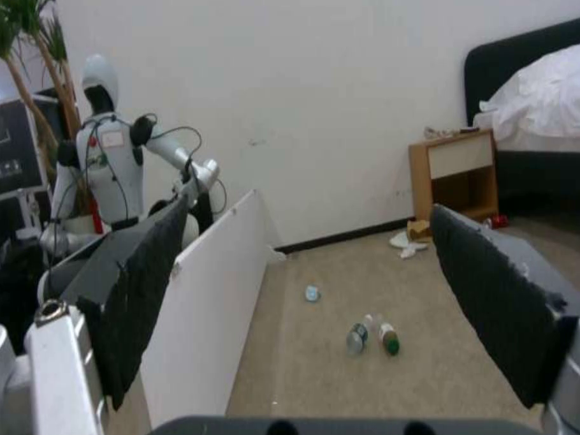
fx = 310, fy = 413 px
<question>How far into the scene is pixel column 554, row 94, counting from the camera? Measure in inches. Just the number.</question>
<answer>57.6</answer>
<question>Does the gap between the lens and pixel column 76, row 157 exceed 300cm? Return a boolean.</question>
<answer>False</answer>
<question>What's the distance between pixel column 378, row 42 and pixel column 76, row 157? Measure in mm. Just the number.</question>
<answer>1877</answer>
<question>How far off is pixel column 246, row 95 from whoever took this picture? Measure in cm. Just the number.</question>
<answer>220.1</answer>
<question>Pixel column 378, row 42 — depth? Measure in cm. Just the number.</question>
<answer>211.0</answer>
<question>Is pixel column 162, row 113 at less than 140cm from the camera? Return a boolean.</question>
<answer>False</answer>
